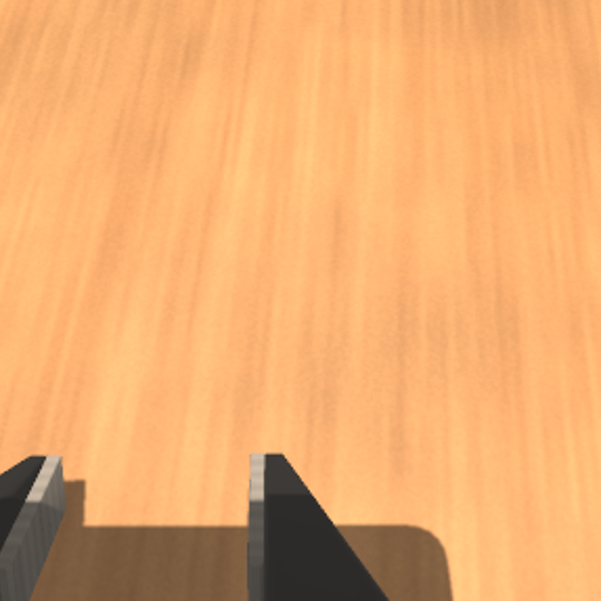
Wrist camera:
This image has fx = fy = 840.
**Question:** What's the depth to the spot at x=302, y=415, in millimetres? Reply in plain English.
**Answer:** In this image, the depth of the spot at x=302, y=415 is roughly 138 mm.

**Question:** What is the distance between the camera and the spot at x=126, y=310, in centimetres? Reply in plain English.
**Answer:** Along the camera's viewing axis, the spot at x=126, y=310 is 14.7 cm out.

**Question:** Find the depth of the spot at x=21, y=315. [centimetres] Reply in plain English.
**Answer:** The z-distance from the camera to the spot at x=21, y=315 is 14.6 cm.

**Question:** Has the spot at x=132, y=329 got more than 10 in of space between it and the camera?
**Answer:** No.

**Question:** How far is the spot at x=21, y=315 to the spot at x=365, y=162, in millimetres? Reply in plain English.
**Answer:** The distance separating the spot at x=21, y=315 and the spot at x=365, y=162 is roughly 71 mm.

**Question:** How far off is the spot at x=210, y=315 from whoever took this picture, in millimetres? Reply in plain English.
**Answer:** The spot at x=210, y=315 has a depth from the camera of 147 mm.

